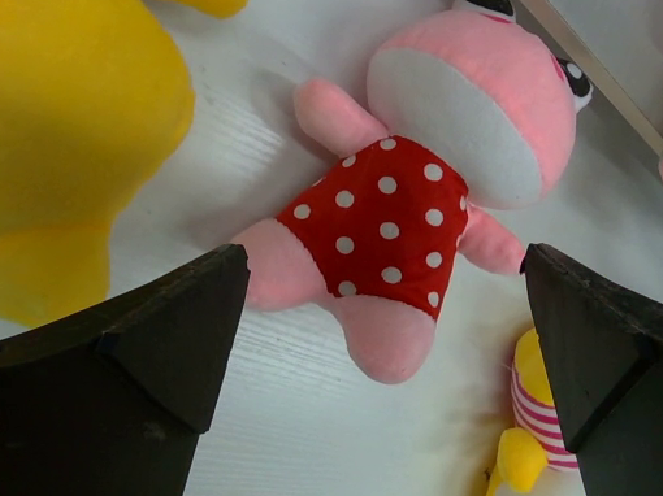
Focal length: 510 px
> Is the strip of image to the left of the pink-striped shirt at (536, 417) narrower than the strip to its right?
No.
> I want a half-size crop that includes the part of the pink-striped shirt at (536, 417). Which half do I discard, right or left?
Left.
